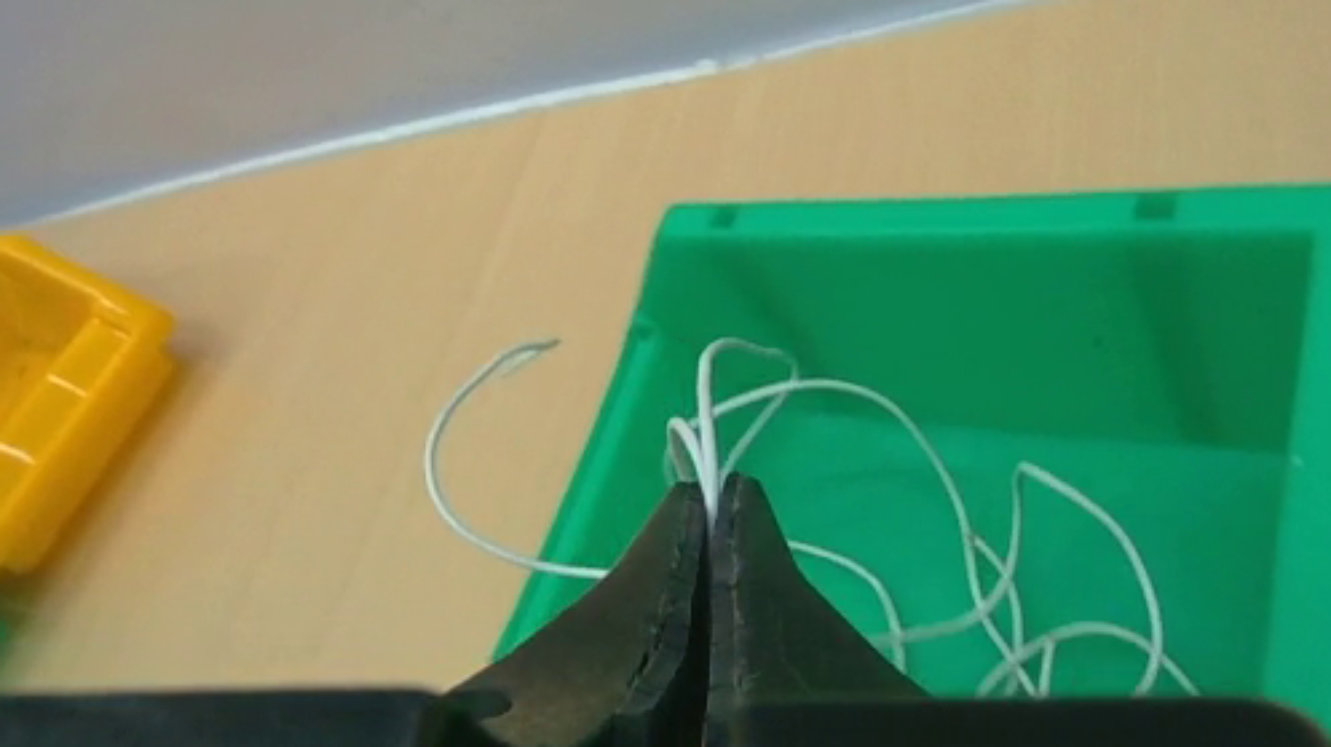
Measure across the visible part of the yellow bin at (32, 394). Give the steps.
Real span ~ 12.7 cm
Endpoints: (32, 242), (32, 566)
Span in pixels = 566 - 242 = 324 px
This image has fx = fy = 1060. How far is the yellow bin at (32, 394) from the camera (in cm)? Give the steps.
Depth = focal length * real span / span in pixels = 1060 * 12.7 / 324 = 41.5 cm
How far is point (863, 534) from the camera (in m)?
0.259
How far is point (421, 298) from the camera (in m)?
0.404
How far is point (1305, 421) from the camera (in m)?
0.149
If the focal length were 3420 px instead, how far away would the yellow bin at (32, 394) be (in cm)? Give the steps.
Depth = focal length * real span / span in pixels = 3420 * 12.7 / 324 = 134.1 cm
